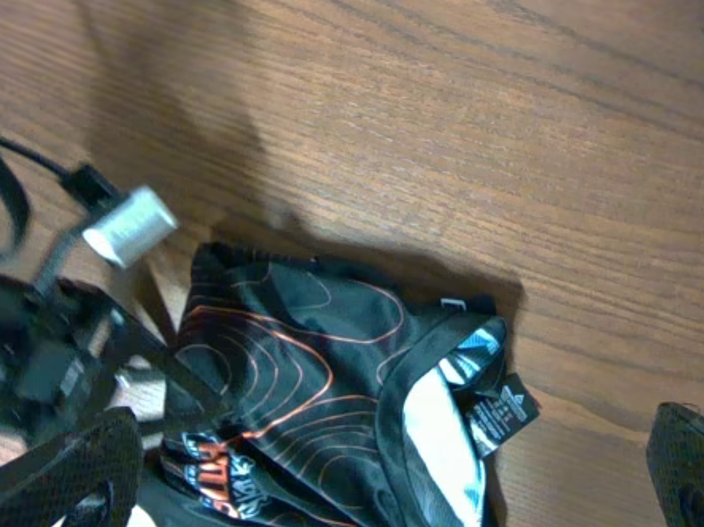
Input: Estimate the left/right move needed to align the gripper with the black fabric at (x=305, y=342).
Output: 0.05 meters to the left
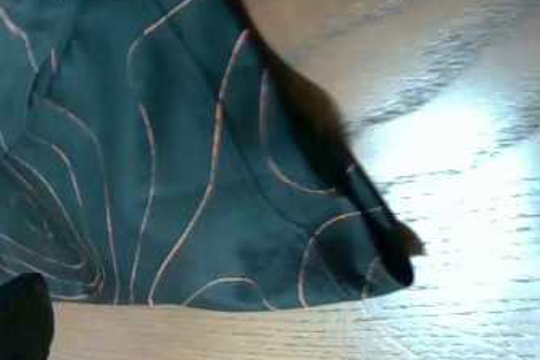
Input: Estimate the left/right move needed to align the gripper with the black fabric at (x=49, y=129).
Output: 0.09 meters to the left
